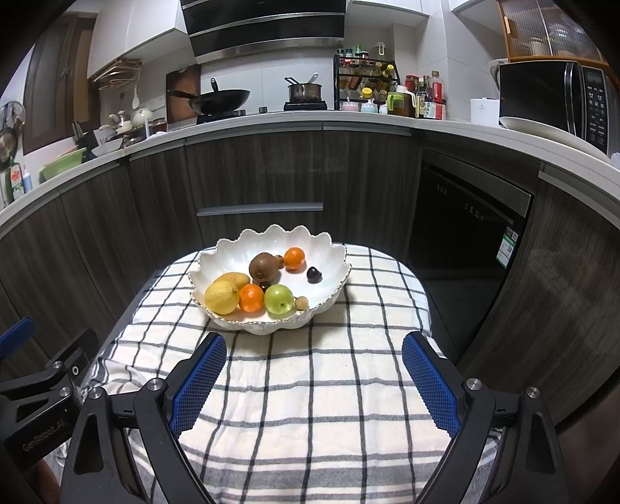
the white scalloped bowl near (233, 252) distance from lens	49.1 centimeters
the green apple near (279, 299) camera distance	36.7 centimeters
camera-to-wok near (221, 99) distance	86.3 centimeters
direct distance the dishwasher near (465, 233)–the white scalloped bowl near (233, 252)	61.5 centimeters
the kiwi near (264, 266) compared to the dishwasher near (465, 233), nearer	the kiwi
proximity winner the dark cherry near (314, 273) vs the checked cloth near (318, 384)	the checked cloth
